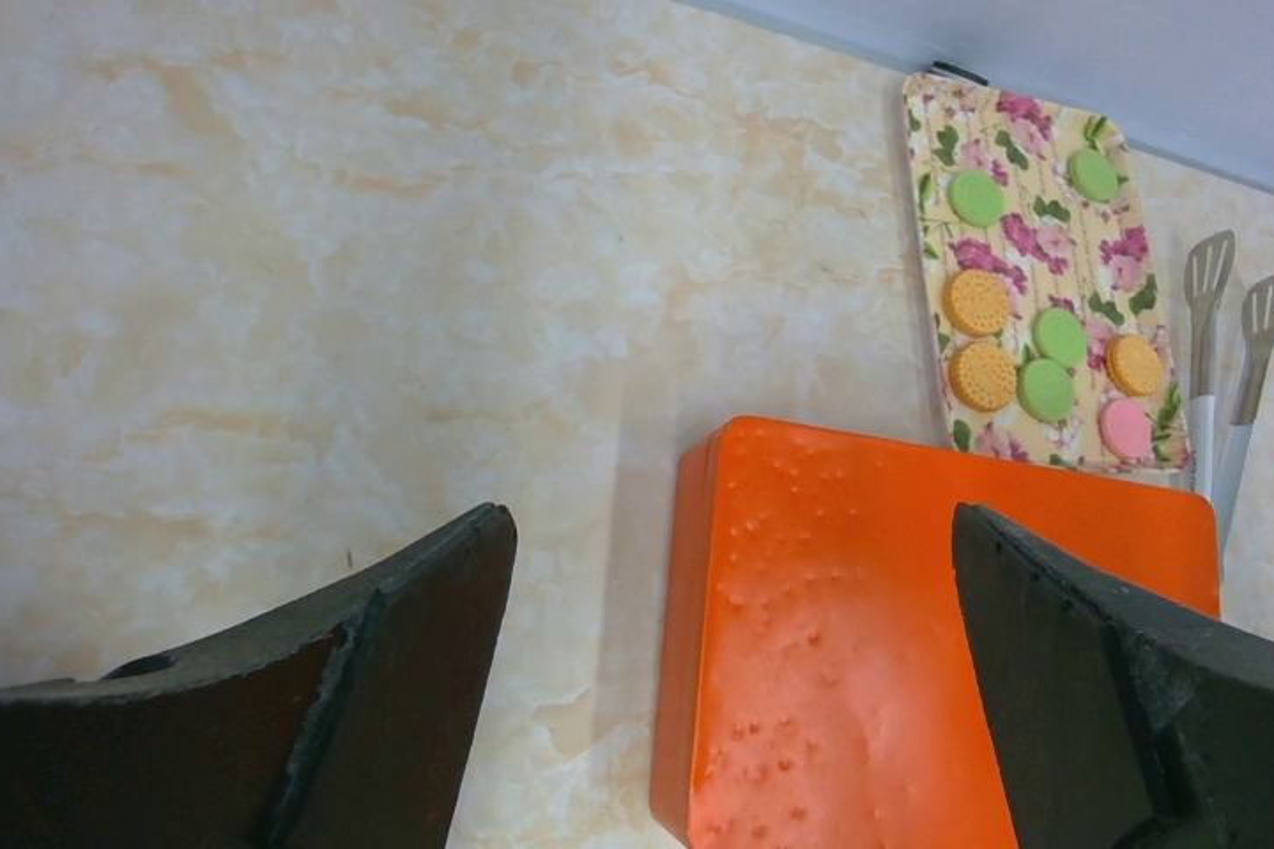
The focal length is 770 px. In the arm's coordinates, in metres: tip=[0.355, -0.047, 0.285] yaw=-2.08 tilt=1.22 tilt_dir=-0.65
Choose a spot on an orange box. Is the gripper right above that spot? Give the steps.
Orange box: pixel (825, 750)
Spot straight below the gripper: (548, 623)
Gap right in the picture ≈ 0.121 m
Gap up in the picture ≈ -0.059 m
Picture right, in the arm's axes = (cos(yaw), sin(yaw)) = (cos(-2.08), sin(-2.08)) = (-0.487, -0.873)
Picture up, in the arm's axes = (-sin(yaw), cos(yaw)) = (0.873, -0.487)
Move = gap right * picture right + gap up * picture up = 0.121 * (-0.487, -0.873) + (-0.059) * (0.873, -0.487) = (-0.110, -0.077) m
Target = tip + move = (0.355, -0.047) + (-0.110, -0.077) = (0.245, -0.124) m
Distance to move = sqrt((-0.110)^2 + (-0.077)^2) = 0.134 m
Lined up (within 0.02 m)? 0.134 >= 0.02, so no
